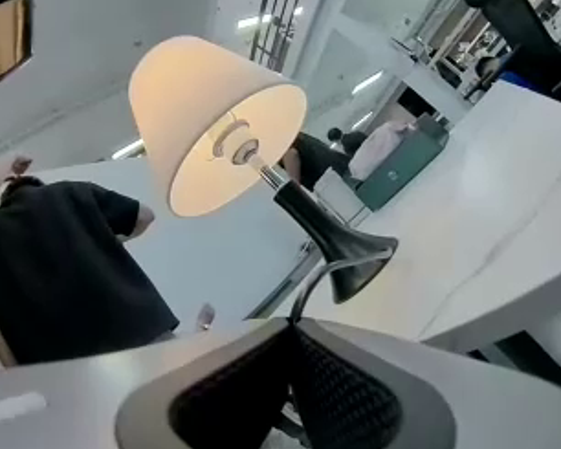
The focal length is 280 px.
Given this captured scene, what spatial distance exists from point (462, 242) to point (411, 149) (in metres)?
0.450

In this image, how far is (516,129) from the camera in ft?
0.644

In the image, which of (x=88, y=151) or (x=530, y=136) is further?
(x=88, y=151)

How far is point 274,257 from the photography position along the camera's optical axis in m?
2.307

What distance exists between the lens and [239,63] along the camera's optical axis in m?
0.262

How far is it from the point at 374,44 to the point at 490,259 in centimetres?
309.9

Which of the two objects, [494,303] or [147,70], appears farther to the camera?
[147,70]

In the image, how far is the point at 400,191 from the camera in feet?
1.910

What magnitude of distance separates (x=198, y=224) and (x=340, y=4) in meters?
2.722

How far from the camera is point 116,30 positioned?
378.2 centimetres

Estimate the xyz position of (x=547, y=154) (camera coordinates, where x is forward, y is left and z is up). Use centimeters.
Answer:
(11.8, -15.6, 3.6)

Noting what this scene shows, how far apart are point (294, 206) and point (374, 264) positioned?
0.108m

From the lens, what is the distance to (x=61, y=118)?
15.105 feet

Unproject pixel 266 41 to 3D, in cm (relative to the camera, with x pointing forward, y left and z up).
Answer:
(377.4, 25.4, 285.4)

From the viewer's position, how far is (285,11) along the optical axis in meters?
3.235

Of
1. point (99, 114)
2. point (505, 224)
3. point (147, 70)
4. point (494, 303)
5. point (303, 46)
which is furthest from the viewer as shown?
point (99, 114)

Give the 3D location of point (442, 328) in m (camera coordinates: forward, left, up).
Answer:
(0.106, -0.068, -0.047)

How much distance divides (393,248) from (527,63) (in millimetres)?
1304

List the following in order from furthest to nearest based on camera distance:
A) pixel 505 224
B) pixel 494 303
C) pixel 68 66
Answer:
pixel 68 66, pixel 505 224, pixel 494 303

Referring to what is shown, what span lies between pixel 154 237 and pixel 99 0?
13.601 feet

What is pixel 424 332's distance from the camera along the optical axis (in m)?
0.117

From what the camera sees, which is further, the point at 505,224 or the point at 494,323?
the point at 505,224

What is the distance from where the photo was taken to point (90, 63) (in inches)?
160.50
